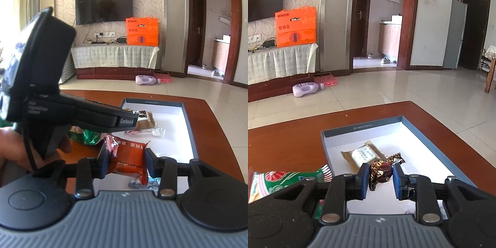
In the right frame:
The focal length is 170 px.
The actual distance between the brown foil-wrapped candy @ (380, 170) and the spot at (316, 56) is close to 208 centimeters.
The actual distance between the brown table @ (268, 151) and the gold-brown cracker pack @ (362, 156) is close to 20 centimeters.
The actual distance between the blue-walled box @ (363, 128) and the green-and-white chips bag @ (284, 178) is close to 18 centimeters.
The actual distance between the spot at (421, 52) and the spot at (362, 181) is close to 284 centimeters.
